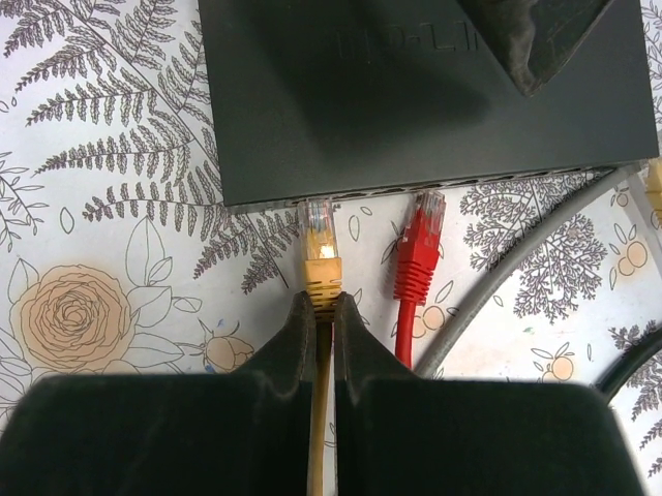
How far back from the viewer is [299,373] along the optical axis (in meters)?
0.078

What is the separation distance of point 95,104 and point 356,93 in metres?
0.096

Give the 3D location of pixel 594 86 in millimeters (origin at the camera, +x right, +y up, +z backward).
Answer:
(97, 62, -149)

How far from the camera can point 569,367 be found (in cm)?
17.0

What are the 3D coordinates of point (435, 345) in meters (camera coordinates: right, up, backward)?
(0.042, -0.037, -0.162)

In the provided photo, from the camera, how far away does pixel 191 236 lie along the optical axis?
0.152 meters

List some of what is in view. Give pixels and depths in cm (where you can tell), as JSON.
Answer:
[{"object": "yellow cable", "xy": [321, 419]}, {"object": "red plug", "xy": [417, 243], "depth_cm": 15.1}, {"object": "switch port", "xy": [313, 199], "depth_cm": 14.0}, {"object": "floral worktop", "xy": [104, 134], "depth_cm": 14.8}, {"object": "grey cable", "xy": [498, 279]}, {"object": "black switch", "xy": [414, 94], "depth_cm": 14.0}]

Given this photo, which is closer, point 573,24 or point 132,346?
point 573,24

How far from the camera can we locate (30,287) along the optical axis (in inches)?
5.68

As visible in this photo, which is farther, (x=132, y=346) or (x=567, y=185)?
(x=567, y=185)

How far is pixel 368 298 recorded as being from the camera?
160mm

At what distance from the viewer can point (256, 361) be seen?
0.285 ft

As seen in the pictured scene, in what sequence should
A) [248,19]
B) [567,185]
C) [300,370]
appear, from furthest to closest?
[567,185]
[248,19]
[300,370]

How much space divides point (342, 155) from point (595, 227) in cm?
11.7

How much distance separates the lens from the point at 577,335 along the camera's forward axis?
0.171 meters

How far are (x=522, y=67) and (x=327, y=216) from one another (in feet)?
0.234

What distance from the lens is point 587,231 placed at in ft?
0.564

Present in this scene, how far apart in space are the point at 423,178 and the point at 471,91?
3.5 centimetres
